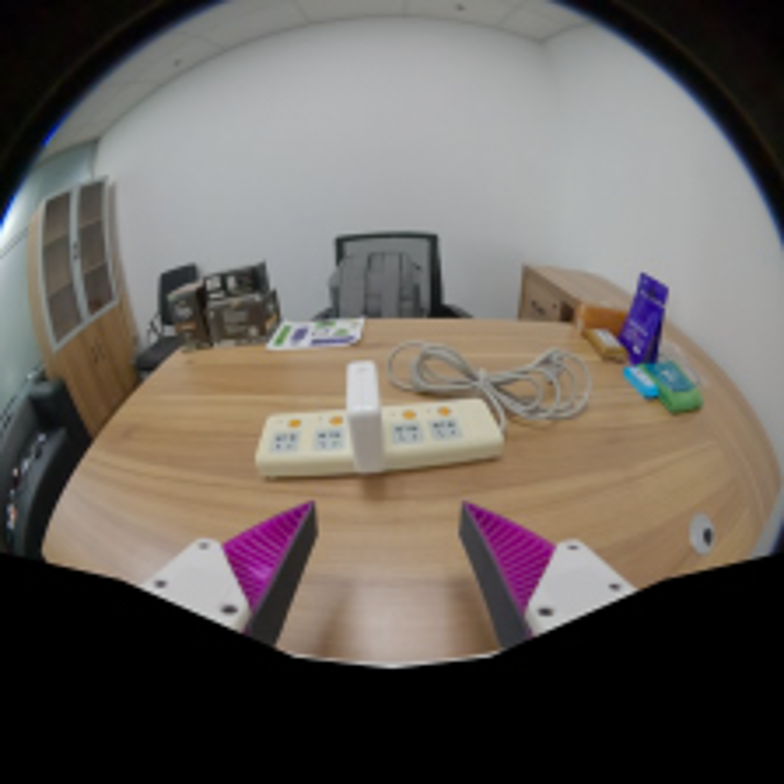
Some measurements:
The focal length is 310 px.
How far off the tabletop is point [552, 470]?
0.0cm
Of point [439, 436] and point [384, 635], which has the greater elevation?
Point [439, 436]
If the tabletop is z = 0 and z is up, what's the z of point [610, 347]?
2.9cm
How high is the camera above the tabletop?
25.5cm
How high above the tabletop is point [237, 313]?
7.6cm
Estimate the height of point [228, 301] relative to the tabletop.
10.5cm
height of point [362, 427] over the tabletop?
9.1cm
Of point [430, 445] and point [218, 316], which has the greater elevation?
Point [218, 316]
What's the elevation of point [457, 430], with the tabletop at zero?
3.3cm
